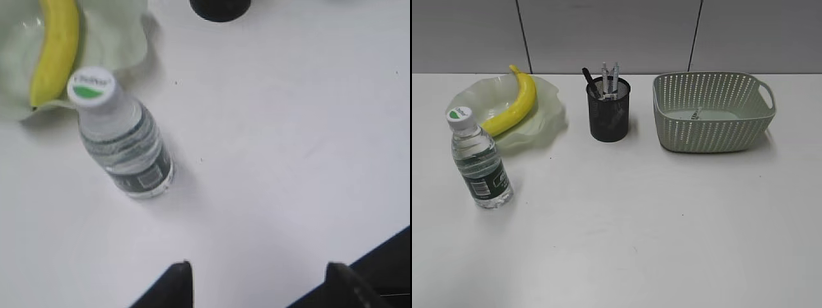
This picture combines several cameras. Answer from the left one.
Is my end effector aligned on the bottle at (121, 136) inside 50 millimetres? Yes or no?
no

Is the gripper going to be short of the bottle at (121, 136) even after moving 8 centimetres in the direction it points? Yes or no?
yes

